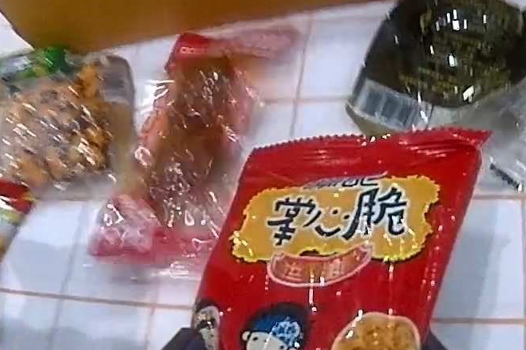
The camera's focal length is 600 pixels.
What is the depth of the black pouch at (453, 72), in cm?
24.6
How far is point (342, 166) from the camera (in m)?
0.156
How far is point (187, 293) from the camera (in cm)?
23.5
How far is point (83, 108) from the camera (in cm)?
27.2
